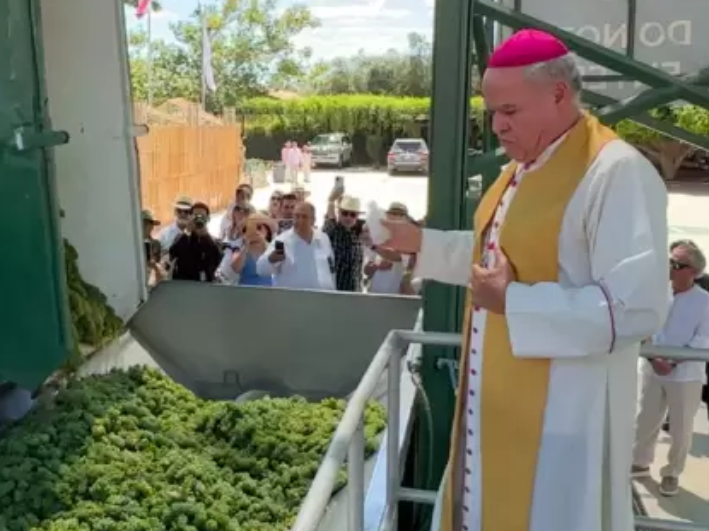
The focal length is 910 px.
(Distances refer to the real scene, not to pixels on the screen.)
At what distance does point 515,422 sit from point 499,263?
45 centimetres

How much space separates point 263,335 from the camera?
16.6ft

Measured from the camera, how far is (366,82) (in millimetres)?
65304

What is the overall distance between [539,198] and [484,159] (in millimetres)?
1121

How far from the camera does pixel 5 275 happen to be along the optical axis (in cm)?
353

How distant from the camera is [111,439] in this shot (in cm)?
354

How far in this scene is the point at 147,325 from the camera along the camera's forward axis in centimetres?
502

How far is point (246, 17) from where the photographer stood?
4417 cm

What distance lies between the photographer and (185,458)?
11.4 feet

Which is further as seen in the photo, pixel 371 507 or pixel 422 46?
pixel 422 46

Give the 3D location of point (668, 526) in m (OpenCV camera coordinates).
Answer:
(0.97, 0.83, 3.14)

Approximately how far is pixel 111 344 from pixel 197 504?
1709 mm

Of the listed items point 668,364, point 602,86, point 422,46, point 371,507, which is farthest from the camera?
point 422,46

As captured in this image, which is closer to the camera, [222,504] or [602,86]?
[222,504]

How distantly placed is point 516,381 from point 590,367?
0.19 metres

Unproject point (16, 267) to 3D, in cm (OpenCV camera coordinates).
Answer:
(-136, 1, 351)

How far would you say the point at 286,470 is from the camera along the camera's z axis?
3506mm

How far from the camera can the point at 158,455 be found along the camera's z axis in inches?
139

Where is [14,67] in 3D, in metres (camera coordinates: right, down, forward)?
(-1.29, -0.76, 3.32)

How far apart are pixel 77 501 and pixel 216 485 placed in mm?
503

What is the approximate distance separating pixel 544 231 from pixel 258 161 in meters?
33.2

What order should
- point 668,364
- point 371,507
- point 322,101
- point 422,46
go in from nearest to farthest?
point 371,507, point 668,364, point 322,101, point 422,46
